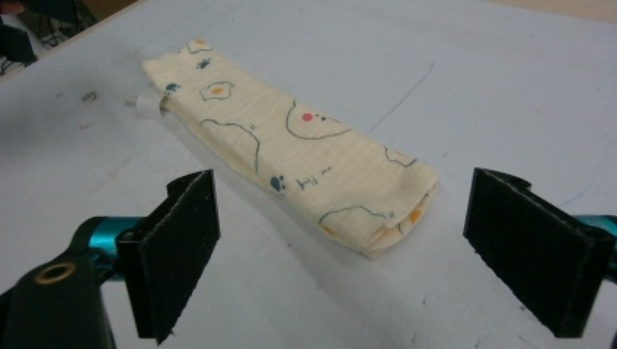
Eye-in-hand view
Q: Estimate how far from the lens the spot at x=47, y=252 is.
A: 23.2 cm.
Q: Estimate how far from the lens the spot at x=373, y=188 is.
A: 18.6 cm.
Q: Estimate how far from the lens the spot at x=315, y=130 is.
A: 22.1 cm.
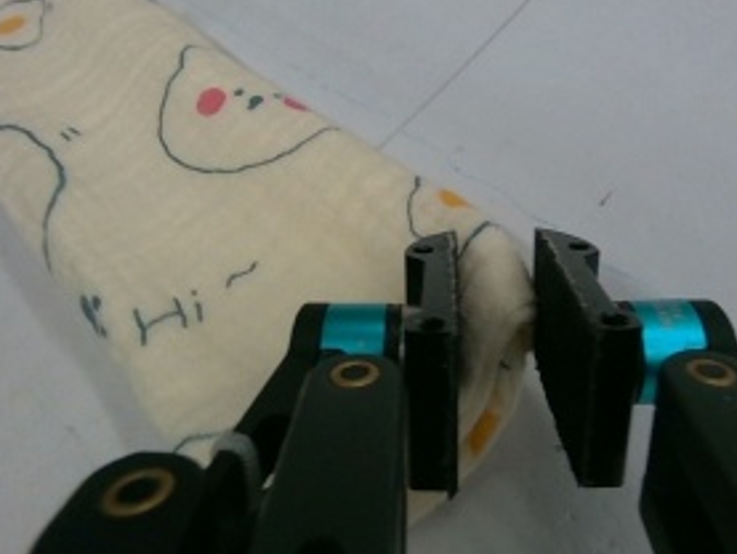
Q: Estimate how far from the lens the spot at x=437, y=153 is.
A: 14.4 cm.
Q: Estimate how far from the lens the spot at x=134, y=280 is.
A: 11.5 cm.
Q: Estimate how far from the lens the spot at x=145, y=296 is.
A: 11.1 cm.
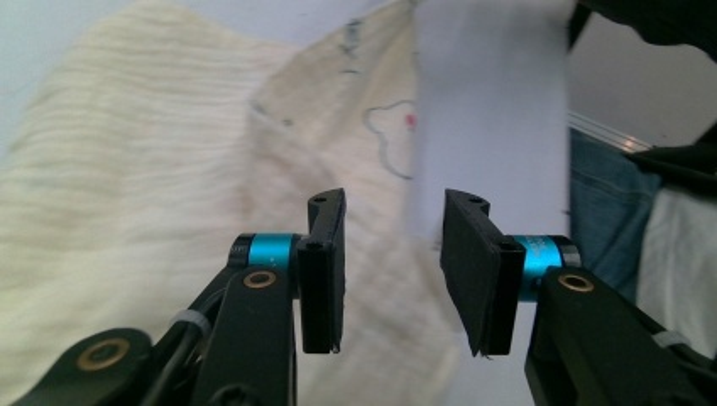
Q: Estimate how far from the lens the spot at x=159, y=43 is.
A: 22.7 cm.
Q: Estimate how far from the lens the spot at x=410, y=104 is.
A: 23.3 cm.
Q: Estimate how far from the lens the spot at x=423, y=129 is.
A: 22.3 cm.
